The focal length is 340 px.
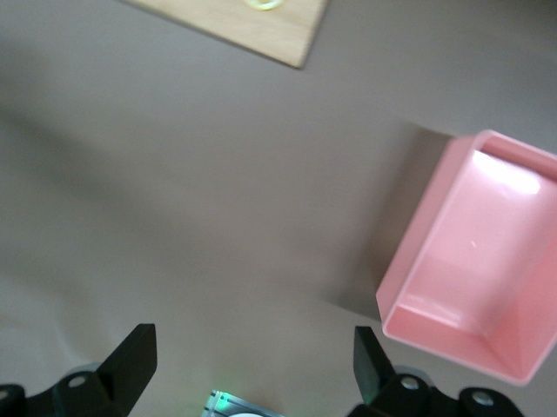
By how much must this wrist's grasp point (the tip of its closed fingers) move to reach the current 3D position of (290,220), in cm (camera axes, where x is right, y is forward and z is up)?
(2.7, 40.5, 4.2)

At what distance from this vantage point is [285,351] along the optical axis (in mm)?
630

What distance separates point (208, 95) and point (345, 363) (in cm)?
53.6

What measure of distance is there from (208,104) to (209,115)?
0.017m

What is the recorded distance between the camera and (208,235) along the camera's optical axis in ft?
1.915

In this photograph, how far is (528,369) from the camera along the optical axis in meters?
0.507

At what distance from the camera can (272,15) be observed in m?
0.481

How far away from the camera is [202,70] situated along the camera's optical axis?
0.519 metres

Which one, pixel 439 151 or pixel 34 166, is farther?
pixel 34 166

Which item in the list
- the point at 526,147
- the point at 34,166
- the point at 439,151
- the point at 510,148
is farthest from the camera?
the point at 34,166

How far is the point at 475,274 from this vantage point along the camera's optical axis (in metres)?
0.573

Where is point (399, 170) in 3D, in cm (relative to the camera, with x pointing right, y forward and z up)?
(19.1, 53.9, 6.3)

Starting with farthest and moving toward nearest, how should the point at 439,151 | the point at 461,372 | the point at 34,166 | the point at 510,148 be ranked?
the point at 461,372 > the point at 34,166 > the point at 439,151 > the point at 510,148

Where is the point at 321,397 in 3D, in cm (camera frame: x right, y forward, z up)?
(8.0, 65.1, -36.6)

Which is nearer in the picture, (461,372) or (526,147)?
(526,147)

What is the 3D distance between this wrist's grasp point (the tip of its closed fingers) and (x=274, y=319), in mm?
473

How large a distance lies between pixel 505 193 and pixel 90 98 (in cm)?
68.6

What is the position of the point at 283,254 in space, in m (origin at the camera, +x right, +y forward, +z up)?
(0.004, 0.584, -0.077)

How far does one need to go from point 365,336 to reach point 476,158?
19.56 inches

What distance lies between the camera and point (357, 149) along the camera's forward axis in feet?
1.754

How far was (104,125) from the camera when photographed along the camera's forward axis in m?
0.548

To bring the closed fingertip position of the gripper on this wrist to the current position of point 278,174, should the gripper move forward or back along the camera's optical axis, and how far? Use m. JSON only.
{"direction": "forward", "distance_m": 0.387}

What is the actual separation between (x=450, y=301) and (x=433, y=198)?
209mm

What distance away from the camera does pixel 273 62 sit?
1.674ft

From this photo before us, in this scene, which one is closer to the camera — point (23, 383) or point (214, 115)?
point (214, 115)

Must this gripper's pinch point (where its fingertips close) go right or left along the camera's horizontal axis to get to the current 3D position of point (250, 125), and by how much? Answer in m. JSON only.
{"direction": "left", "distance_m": 0.038}

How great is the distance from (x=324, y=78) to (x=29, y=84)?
1.552 ft
